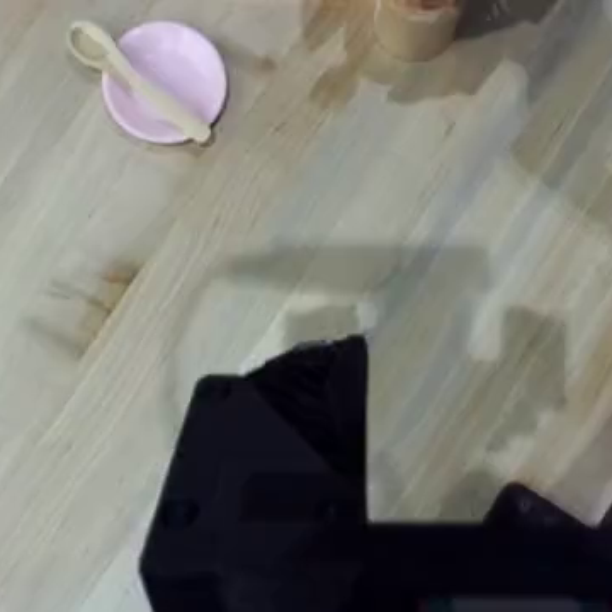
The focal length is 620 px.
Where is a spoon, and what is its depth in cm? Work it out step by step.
Position in the image: (92, 45)
Endpoints: (71, 28), (210, 140)
Size in the image = sqrt((210 - 71)**2 + (140 - 28)**2) = 179 px
Physical size ~ 11.5 cm
Distance = focal length * physical size / size in the image = 620 * 11.5 / 179 = 39.8 cm
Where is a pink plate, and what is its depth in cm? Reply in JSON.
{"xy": [172, 53], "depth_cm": 40.8}
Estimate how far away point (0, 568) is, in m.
0.407
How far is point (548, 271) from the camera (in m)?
0.432
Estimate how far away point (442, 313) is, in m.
0.427
